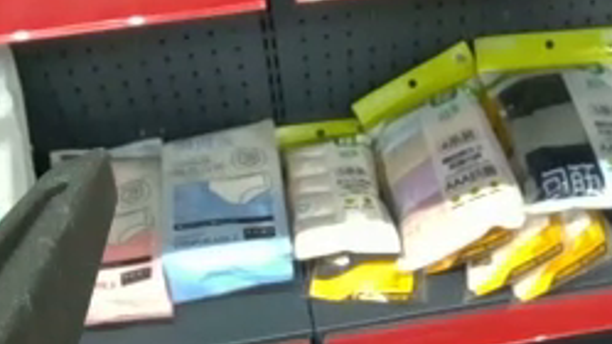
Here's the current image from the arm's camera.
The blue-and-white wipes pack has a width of 0.110m.
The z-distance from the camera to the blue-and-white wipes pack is 0.799m.
